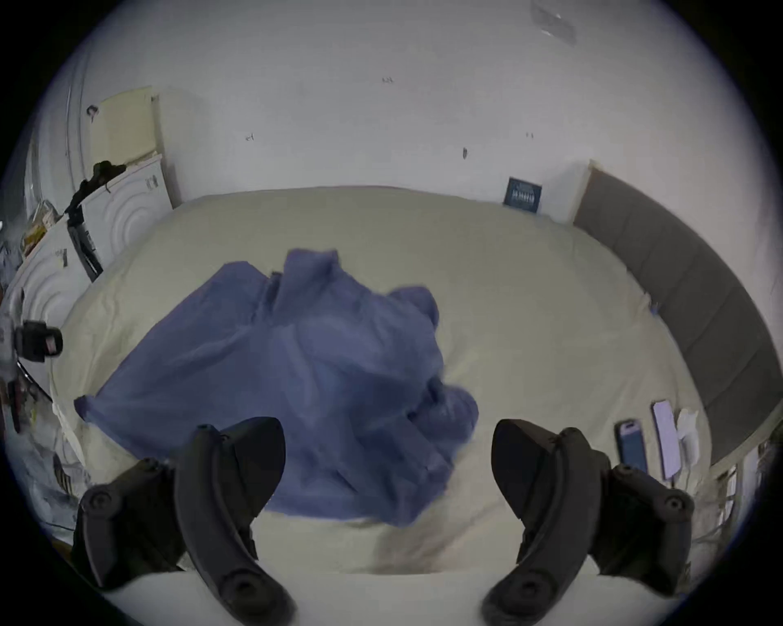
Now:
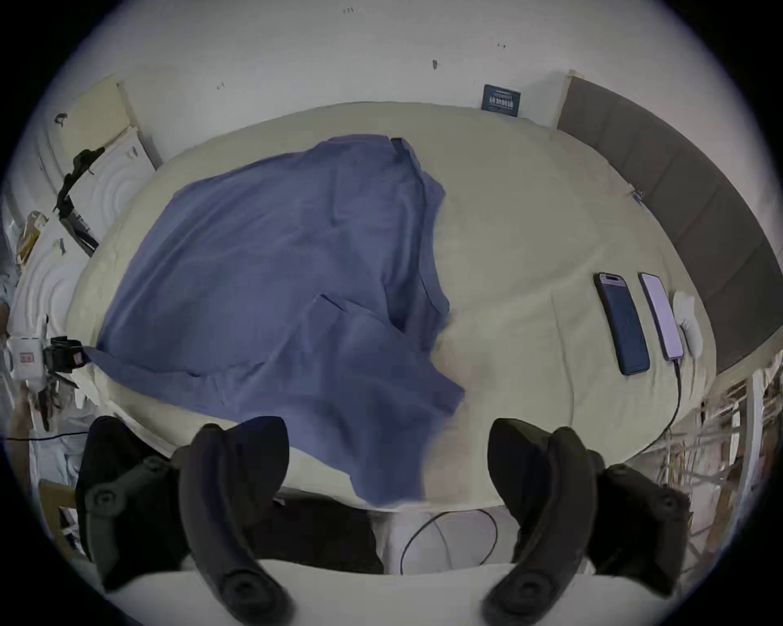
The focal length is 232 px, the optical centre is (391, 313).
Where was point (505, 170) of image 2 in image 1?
[544, 308]
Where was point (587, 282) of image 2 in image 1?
[610, 436]
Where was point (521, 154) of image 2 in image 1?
[554, 278]
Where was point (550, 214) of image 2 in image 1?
[585, 364]
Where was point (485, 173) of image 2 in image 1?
[528, 316]
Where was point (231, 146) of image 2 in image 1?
[251, 214]
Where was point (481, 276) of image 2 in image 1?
hidden
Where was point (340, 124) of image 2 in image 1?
[371, 218]
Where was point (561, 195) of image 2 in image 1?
[593, 332]
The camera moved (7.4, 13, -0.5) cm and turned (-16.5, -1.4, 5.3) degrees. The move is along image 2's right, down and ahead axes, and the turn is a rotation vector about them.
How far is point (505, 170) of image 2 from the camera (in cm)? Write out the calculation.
Same point in image 1: (544, 308)
Lens distortion: too large to triangulate
Depth by eye ≈ 35.3 cm
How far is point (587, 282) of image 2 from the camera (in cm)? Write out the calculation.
Same point in image 1: (610, 436)
Lens distortion: too large to triangulate
Depth by eye ≈ 24.2 cm
